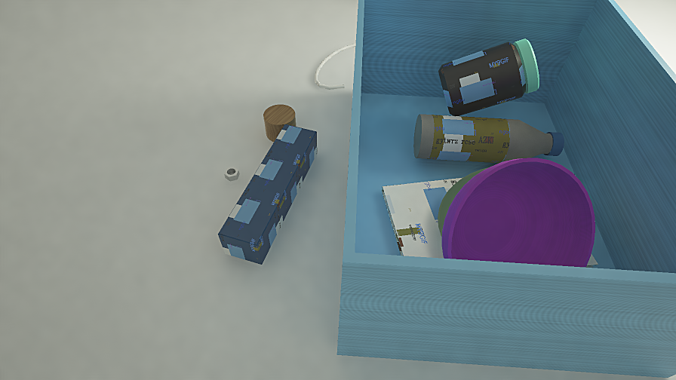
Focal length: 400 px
**Question:** depth from camera for the jar near [490, 77]
(in centimeters) Digits only.
**Answer:** 47.1

**Question:** What is the Euclidean distance between the box near [268, 195] and the cylinder near [278, 120] (centimeters)? Digits only.
**Answer:** 13.4

**Question:** the depth at the box near [268, 195] (centimeters)? Digits only.
**Answer:** 43.7

**Question:** Which is at a greater distance from the camera, point [323, 231] or the cylinder near [278, 120]?
**Answer:** cylinder near [278, 120]

